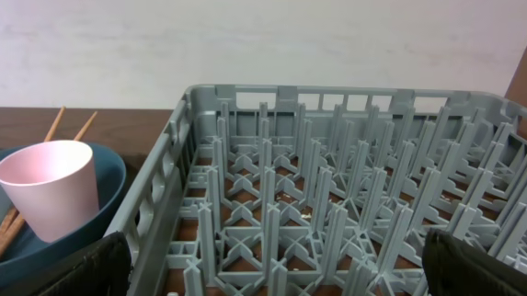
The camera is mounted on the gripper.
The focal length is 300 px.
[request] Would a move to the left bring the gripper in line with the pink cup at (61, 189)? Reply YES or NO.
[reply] YES
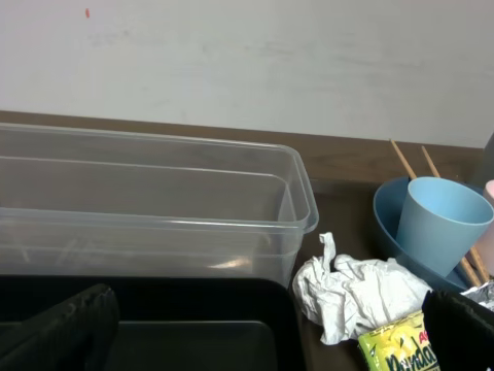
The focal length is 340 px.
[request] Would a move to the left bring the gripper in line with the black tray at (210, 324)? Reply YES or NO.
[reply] YES
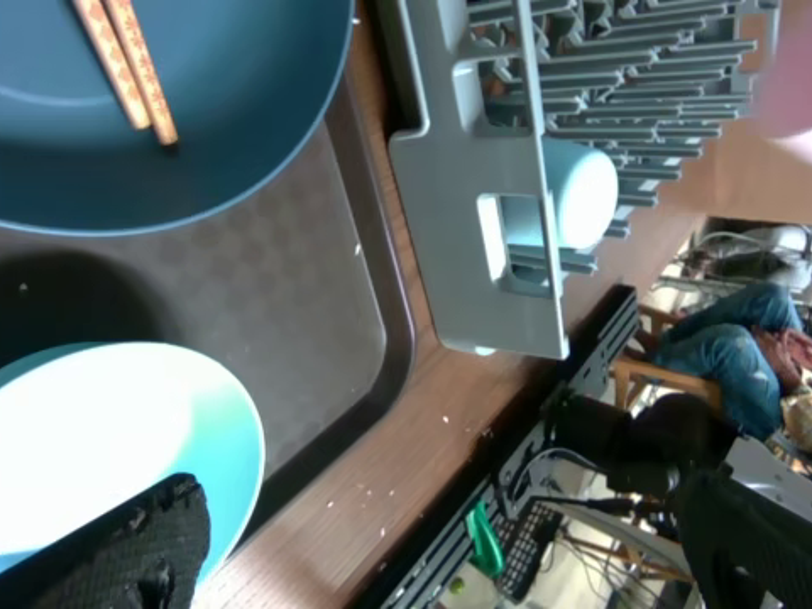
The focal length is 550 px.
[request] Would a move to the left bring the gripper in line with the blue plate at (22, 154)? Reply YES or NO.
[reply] YES
